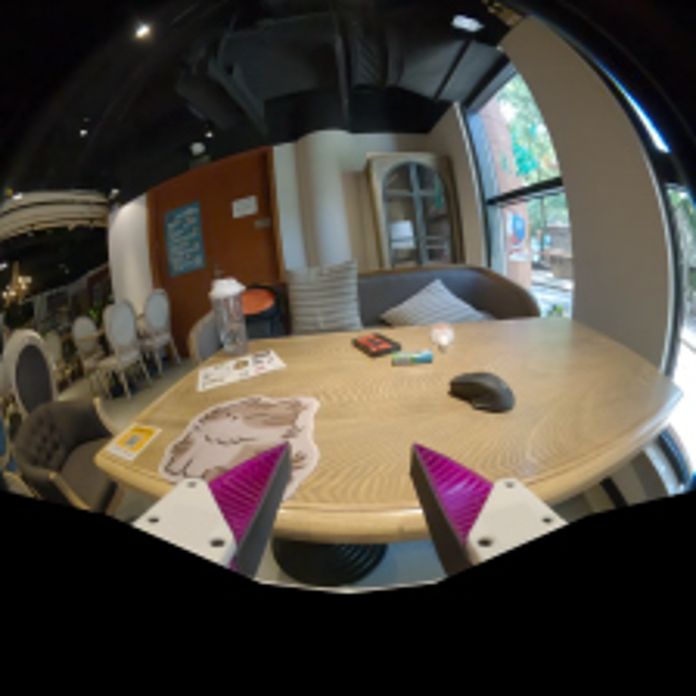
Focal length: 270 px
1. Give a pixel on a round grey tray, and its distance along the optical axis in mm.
Round grey tray not found
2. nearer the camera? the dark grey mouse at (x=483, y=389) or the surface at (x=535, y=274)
The dark grey mouse at (x=483, y=389)
